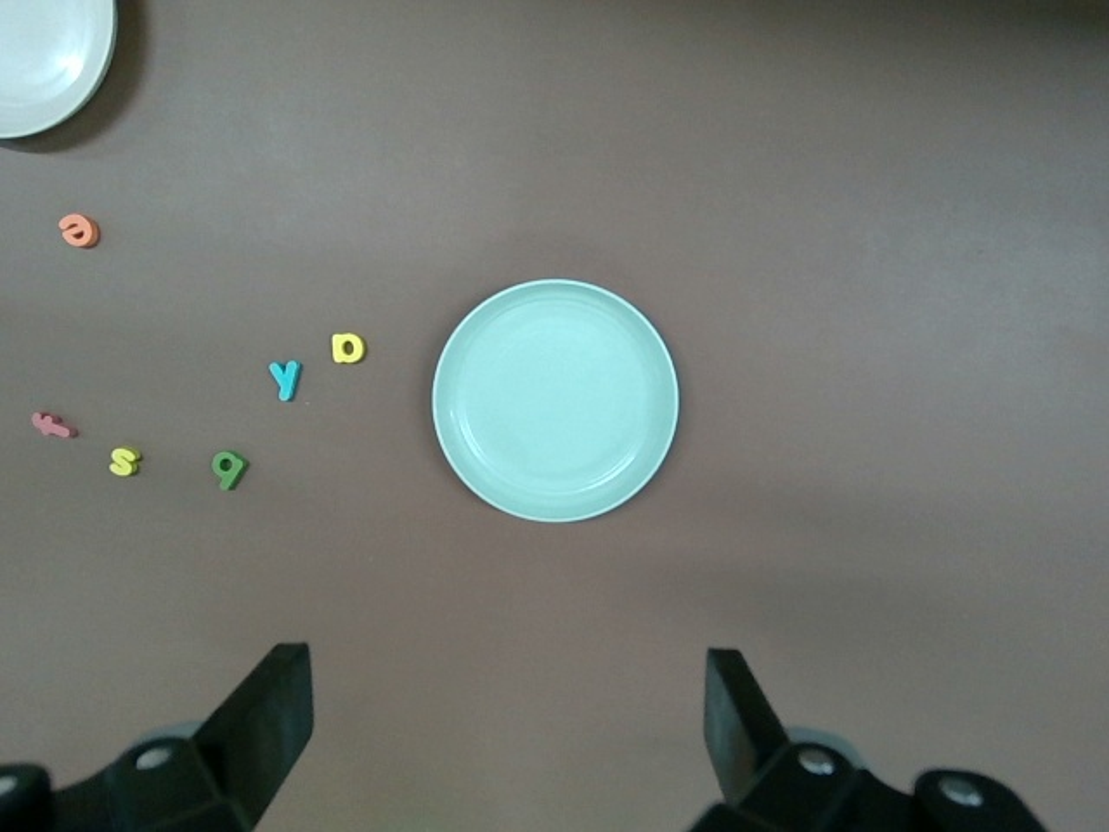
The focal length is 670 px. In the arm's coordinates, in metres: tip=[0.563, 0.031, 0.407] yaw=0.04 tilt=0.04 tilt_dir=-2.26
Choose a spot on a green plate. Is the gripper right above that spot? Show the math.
Green plate: pixel (555, 401)
Going straight down, the gripper lands at: (553, 420)
Error right in the image ~ 0.002 m
Error up in the image ~ 0.016 m
Image right, in the arm's axes = (cos(yaw), sin(yaw)) = (cos(0.04), sin(0.04)) = (0.999, 0.040)
Image up, in the arm's axes = (-sin(yaw), cos(yaw)) = (-0.040, 0.999)
Move = error right * image right + error up * image up = 0.002 * (0.999, 0.040) + 0.016 * (-0.040, 0.999) = (0.001, 0.016) m
Goal = tip + move = (0.563, 0.031) + (0.001, 0.016) = (0.564, 0.047) m
Distance to move = sqrt(0.001**2 + 0.016**2) = 0.016 m
Lined up (within 0.02 m)? 0.016 < 0.02, so yes
